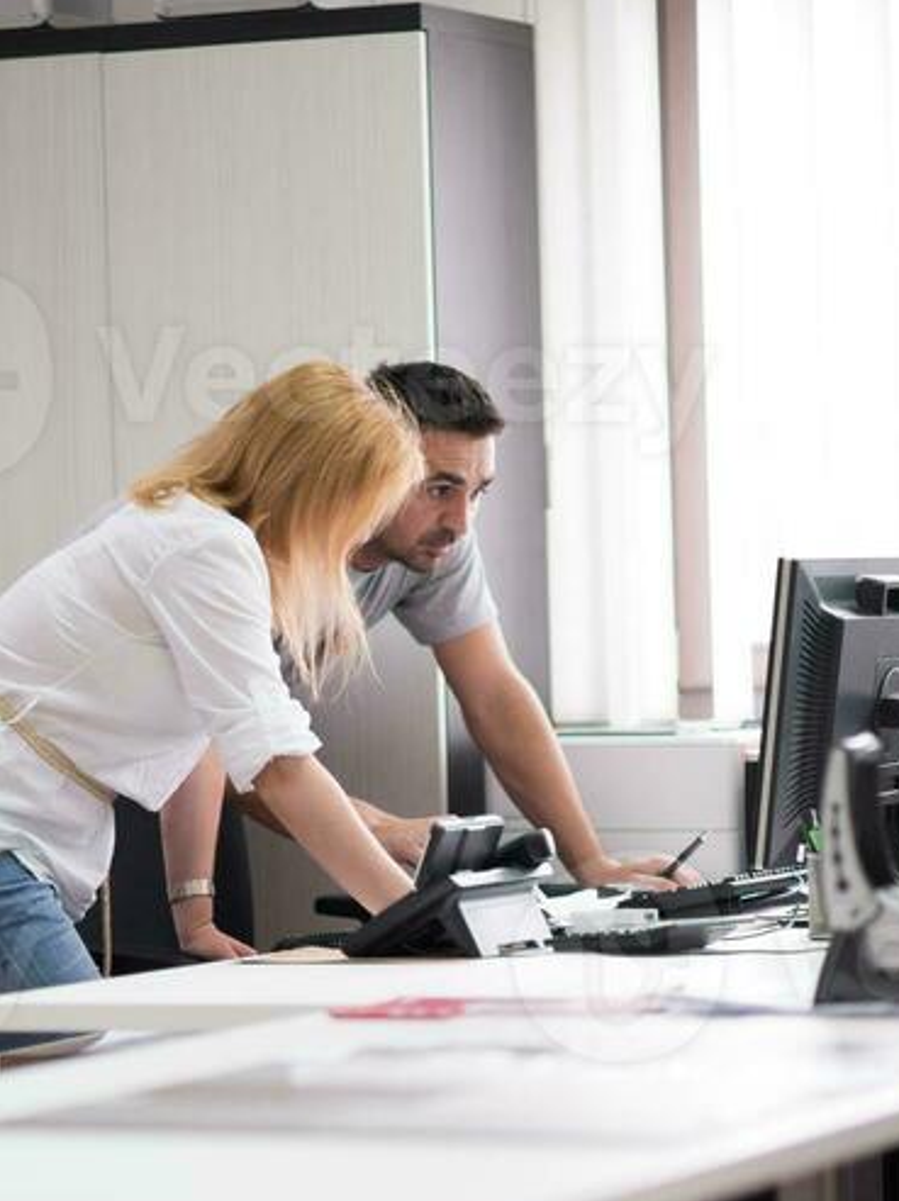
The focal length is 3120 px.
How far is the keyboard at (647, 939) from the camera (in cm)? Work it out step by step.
Edges: (552, 945), (719, 933)
Physical span ≈ 18.7 cm
Span in pixels = √((719 - 552)² + (945 - 933)²) = 167 px
Depth = focal length × physical span / span in pixels = 3120 × 18.7 / 167 = 349.4 cm
